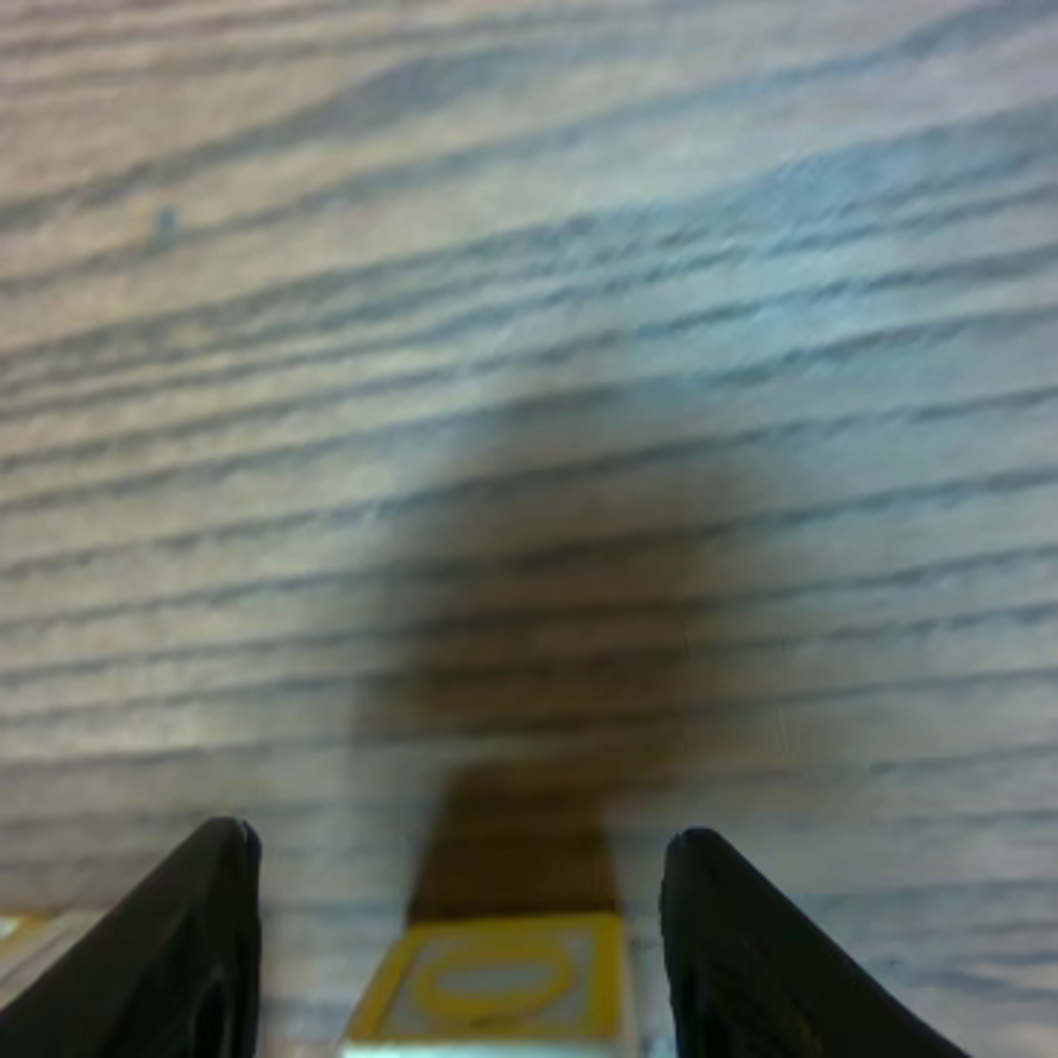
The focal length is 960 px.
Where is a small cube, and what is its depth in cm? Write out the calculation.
Position in the image: (498, 985)
Opposite edges: (371, 985), (627, 985)
Apparent span = 627 − 371 = 256 px
Real span ≈ 2.9 cm
Distance from the camera = focal length × real span / apparent span = 960 × 2.9 / 256 = 10.9 cm
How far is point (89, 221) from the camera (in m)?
0.14
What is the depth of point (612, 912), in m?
0.12
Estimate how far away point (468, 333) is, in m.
0.13
